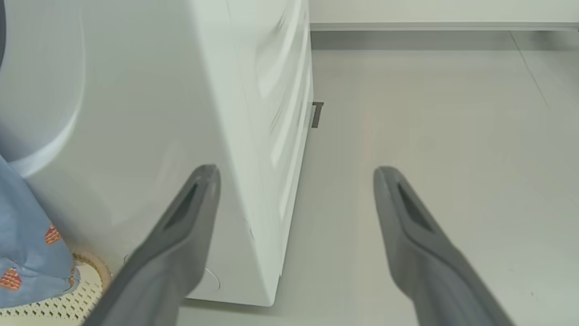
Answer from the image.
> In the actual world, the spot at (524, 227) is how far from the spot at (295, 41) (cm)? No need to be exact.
43
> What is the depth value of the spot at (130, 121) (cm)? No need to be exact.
29
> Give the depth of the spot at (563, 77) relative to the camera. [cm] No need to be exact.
88
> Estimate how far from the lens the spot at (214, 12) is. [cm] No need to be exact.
26
